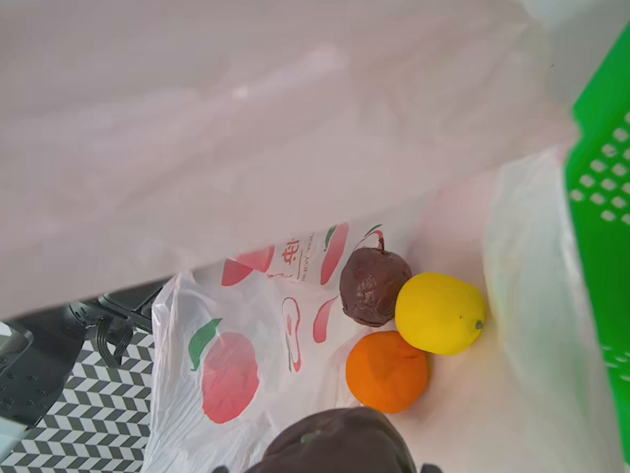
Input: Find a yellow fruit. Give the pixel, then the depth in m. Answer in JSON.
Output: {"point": [440, 312], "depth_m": 0.273}
